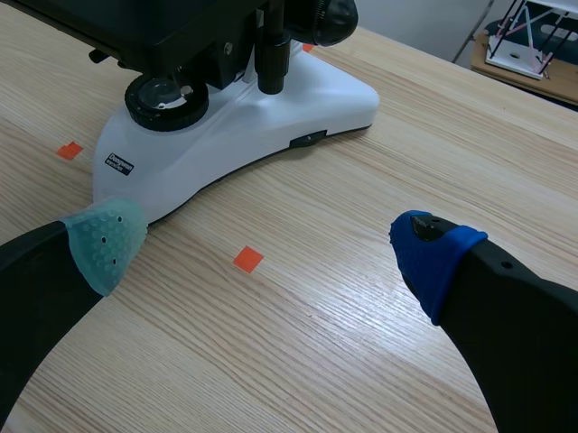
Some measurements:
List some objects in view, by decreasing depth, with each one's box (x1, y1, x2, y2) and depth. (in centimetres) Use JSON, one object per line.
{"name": "white metal frame", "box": [486, 0, 578, 79], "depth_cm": 95.7}
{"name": "orange tape square", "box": [57, 142, 83, 161], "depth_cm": 34.8}
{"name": "orange tape square", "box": [233, 246, 264, 273], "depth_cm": 30.5}
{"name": "black and white microscope", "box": [2, 0, 379, 223], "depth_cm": 30.5}

